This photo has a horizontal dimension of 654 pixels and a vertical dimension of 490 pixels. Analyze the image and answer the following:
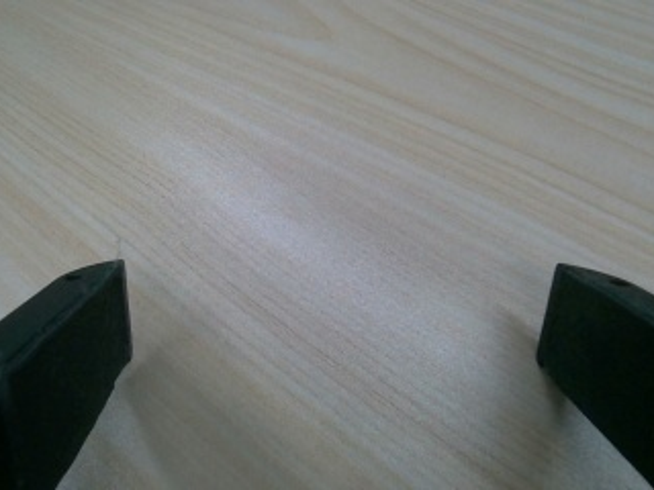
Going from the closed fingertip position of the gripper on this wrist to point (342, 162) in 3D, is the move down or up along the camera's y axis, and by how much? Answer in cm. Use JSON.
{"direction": "up", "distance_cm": 3.0}

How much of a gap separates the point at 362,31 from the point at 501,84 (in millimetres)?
49

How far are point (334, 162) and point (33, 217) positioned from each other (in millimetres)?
84

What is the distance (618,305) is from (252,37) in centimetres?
13.3

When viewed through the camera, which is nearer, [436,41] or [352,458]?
[352,458]

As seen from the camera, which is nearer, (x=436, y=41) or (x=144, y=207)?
(x=144, y=207)

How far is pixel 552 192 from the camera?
12.4cm

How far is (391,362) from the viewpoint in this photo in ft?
0.331

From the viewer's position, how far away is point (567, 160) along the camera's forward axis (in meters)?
0.129

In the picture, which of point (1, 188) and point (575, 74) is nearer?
point (1, 188)

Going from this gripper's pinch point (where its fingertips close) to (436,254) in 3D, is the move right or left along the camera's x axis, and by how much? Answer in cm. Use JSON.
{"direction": "right", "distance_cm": 2.8}

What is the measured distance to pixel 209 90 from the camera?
0.138 meters

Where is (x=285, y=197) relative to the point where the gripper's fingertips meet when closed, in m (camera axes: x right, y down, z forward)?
(-0.011, -0.019, 0.008)

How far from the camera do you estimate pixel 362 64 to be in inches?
5.72

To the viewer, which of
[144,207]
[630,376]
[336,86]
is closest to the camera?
[630,376]

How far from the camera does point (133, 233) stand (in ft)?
0.372

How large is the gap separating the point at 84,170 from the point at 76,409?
0.081 m

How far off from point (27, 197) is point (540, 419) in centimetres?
14.0

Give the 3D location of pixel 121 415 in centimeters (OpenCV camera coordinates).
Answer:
(-4.5, 3.7, 9.3)

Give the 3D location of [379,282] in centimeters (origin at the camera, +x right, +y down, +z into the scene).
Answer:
(1.2, 0.9, 11.0)

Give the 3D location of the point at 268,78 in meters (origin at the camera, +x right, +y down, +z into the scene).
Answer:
(-0.019, -0.054, 0.141)

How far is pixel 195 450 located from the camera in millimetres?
91

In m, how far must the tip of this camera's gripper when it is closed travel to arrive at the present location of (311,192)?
0.023

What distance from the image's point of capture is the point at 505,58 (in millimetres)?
148

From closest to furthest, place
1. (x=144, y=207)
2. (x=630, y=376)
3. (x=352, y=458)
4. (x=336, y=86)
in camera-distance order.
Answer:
(x=630, y=376) → (x=352, y=458) → (x=144, y=207) → (x=336, y=86)

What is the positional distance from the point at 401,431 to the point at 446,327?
2.6 centimetres

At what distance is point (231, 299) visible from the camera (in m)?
0.106
